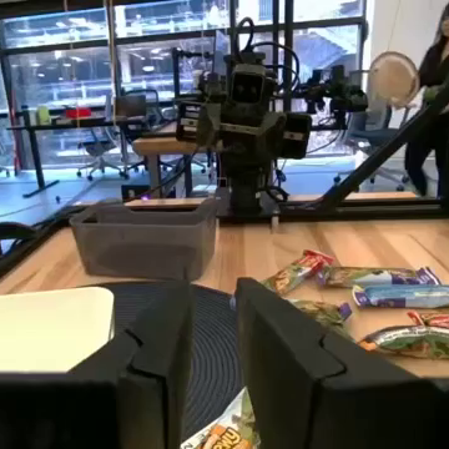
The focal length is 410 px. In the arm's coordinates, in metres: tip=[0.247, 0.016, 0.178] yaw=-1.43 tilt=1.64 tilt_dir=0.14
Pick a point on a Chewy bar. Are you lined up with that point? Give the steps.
Chewy bar: pixel (398, 297)
Going straight down, the gripper lands: below the image
Offset right in the image ≈ 0.224 m
Offset up in the image ≈ 0.309 m
Image right, in the arm's axes = (cos(yaw), sin(yaw)) = (cos(-1.43), sin(-1.43)) = (0.140, -0.990)
Image up, in the arm's axes = (-sin(yaw), cos(yaw)) = (0.990, 0.140)
Move = offset right * image right + offset up * image up = 0.224 * (0.140, -0.990) + 0.309 * (0.990, 0.140) = (0.337, -0.178) m
Target = tip + move = (0.247, 0.016) + (0.337, -0.178) = (0.584, -0.162) m
Distance to move = sqrt(0.337^2 + (-0.178)^2) = 0.381 m
Lined up (within 0.02 m)? 0.381 >= 0.02, so no
